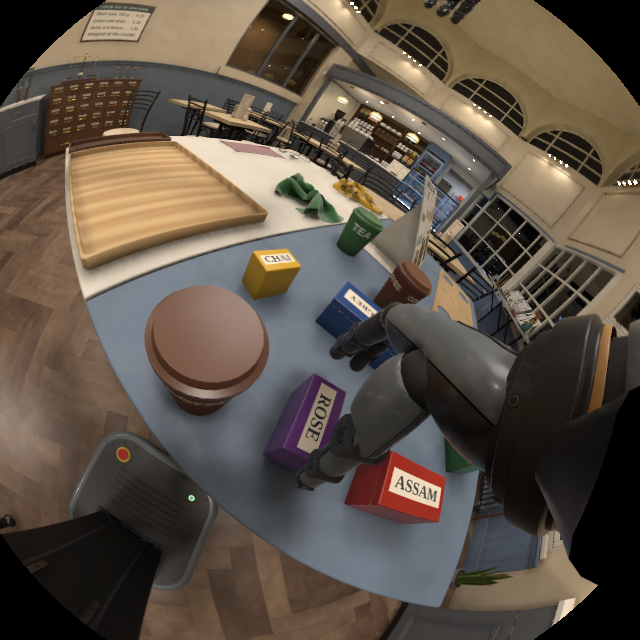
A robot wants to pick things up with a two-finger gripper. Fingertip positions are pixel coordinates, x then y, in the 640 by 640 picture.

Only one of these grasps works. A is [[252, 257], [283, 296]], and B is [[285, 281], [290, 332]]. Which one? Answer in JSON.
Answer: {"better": "A", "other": "finger_hits_object"}

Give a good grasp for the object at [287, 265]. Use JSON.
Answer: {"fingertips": [[239, 270], [297, 279]]}

